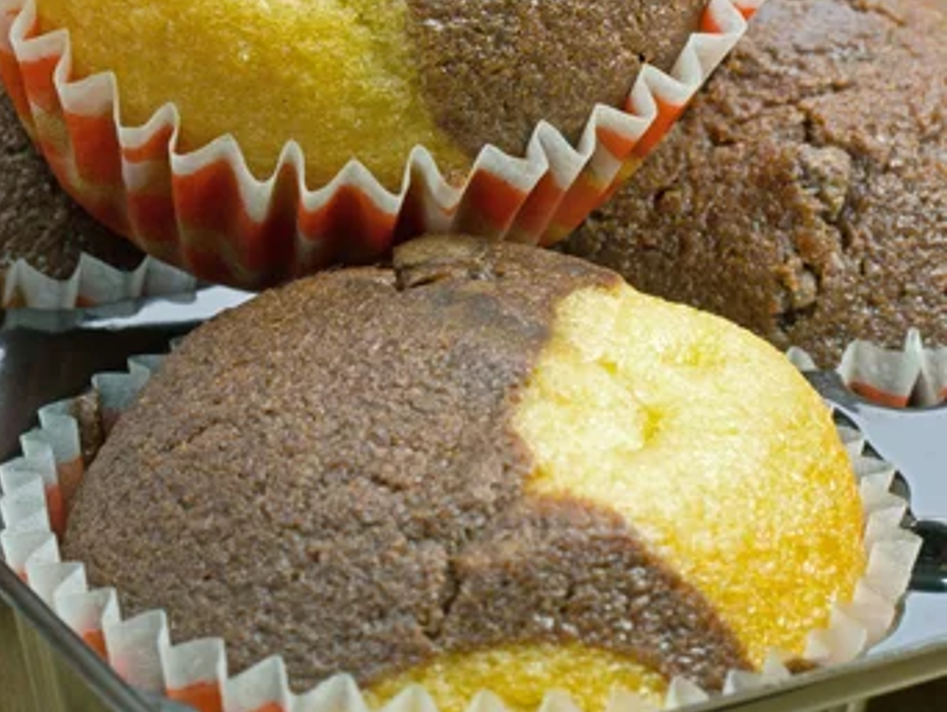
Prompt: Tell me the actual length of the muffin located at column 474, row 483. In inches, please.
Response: 2.4

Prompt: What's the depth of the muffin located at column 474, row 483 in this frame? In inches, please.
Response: 11.2

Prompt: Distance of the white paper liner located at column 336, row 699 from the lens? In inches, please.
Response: 10.9

